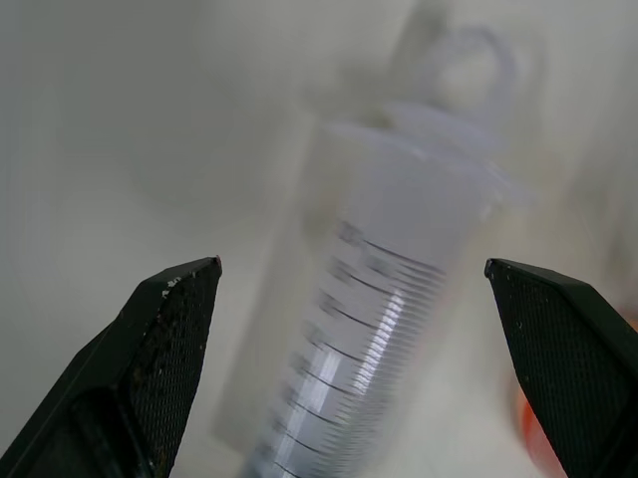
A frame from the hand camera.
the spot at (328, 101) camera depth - 12.7 cm
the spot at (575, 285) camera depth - 7.5 cm
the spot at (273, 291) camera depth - 13.7 cm
